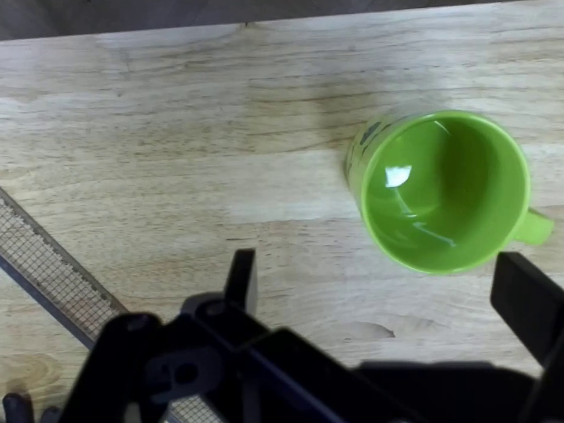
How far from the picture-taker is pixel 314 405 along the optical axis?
0.254ft

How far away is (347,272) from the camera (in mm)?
336

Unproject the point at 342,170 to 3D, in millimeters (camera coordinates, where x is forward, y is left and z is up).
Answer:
(316, -43, 29)

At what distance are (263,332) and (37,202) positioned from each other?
296 millimetres

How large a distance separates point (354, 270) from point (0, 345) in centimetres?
29.6

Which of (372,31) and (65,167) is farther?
(65,167)

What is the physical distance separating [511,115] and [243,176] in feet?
0.63

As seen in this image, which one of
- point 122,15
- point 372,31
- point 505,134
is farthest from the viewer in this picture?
point 122,15

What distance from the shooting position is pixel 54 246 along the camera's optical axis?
342 mm

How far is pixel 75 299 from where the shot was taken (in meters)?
0.35

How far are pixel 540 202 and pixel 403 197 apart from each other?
99 mm

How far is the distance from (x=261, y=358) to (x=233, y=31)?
0.841 ft

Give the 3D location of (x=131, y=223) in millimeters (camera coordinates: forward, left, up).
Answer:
(335, 112, -9)

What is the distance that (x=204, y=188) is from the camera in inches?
12.78

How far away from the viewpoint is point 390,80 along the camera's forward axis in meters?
0.30

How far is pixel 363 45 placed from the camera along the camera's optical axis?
29.3cm

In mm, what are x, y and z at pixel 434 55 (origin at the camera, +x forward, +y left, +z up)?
(292, -101, 104)

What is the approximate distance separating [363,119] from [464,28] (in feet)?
0.28

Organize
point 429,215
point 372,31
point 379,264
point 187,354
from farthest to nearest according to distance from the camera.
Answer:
point 379,264 → point 429,215 → point 372,31 → point 187,354

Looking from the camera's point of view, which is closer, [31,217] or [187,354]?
[187,354]

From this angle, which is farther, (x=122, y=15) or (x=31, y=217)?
(x=122, y=15)

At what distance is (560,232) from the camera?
31.9 centimetres

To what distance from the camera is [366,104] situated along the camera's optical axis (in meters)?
0.30
